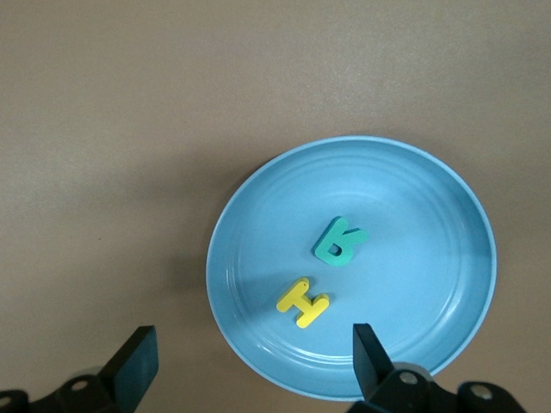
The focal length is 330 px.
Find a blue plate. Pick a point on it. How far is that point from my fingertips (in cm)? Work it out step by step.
Where the fingertips would meet: at (255, 329), depth ≈ 16.4 cm
Blue plate: at (417, 281), depth ≈ 24.6 cm
Ahead = object depth - fingertip depth = 24.6 - 16.4 = 8.2 cm
Right of the fingertips ≈ 11.5 cm
Down from the fingertips ≈ -0.5 cm
Total distance = sqrt(ahead^2 + right^2 + down^2) = sqrt(8.2^2 + 11.5^2 + (-0.5)^2) = 14.1 cm
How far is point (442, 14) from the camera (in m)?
0.208
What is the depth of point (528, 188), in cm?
23.1
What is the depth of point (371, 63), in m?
0.216
